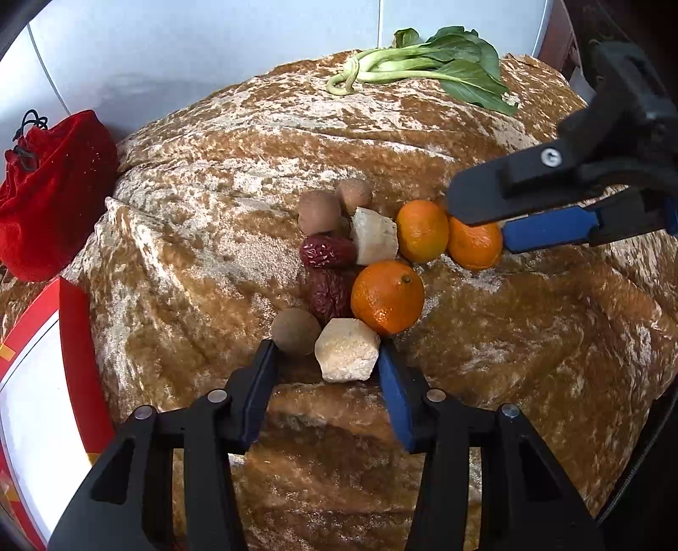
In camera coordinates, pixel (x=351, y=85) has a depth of 20.4 centimetres.
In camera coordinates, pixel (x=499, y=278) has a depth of 12.2 centimetres.
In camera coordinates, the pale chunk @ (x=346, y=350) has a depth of 10.3 centimetres.
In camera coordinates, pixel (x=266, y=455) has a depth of 8.8 centimetres.
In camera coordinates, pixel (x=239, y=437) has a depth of 6.2 centimetres.
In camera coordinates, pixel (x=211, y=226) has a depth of 13.6 centimetres.
